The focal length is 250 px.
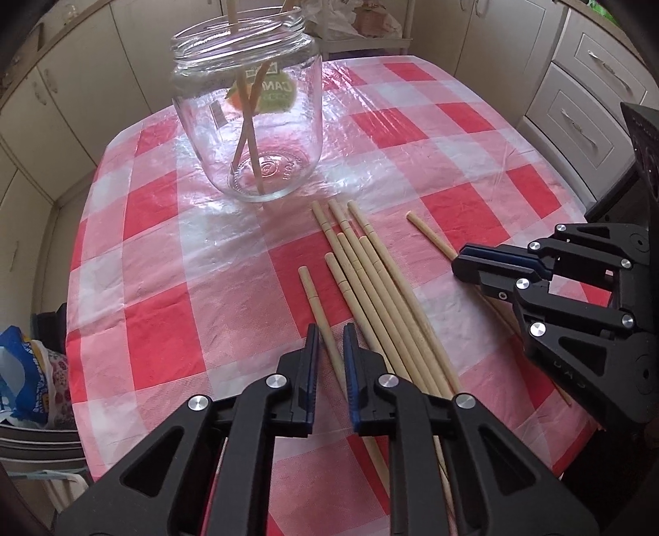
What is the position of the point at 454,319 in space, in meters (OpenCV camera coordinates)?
(0.073, 0.030, 0.132)

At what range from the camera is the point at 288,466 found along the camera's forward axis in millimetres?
98

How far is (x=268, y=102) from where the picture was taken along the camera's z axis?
102 millimetres

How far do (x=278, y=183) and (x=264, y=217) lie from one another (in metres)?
0.025

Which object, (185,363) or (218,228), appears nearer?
(185,363)

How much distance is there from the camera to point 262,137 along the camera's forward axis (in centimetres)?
12.5

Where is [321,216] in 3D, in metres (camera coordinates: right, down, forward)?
(-0.004, -0.033, 0.161)

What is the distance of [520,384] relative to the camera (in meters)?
0.112

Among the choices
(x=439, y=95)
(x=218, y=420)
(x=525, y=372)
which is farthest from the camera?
(x=439, y=95)

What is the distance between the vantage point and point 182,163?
185mm

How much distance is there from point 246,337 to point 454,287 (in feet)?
0.406

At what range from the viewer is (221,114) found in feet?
0.319

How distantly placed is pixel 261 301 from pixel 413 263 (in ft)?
0.301

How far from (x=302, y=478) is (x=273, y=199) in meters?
0.170

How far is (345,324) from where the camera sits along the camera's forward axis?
0.127m

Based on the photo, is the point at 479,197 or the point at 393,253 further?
the point at 479,197

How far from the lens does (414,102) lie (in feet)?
0.737
